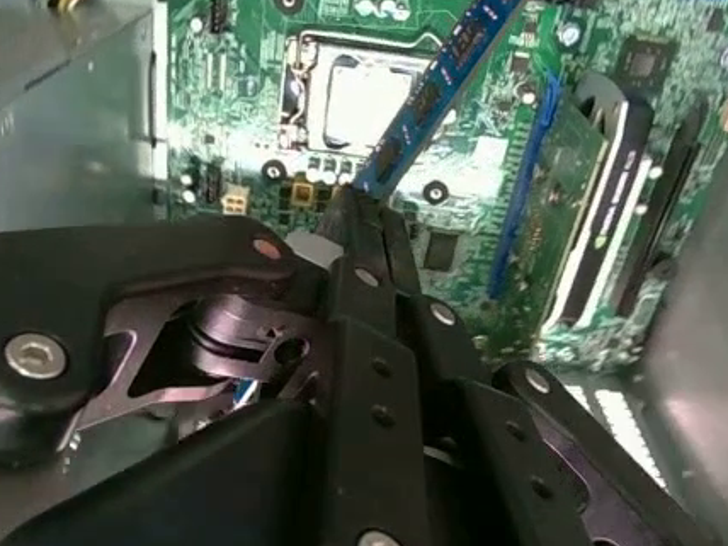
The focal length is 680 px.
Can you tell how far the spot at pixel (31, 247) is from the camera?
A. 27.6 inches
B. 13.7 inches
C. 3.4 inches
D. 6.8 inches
C. 3.4 inches
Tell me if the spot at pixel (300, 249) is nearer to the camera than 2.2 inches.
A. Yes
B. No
B. No
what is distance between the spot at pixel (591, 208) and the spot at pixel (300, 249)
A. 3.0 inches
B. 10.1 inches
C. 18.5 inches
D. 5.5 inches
D. 5.5 inches
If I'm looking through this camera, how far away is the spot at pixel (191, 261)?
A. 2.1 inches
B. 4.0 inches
B. 4.0 inches
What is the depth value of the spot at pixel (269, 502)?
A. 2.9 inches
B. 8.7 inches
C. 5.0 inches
A. 2.9 inches
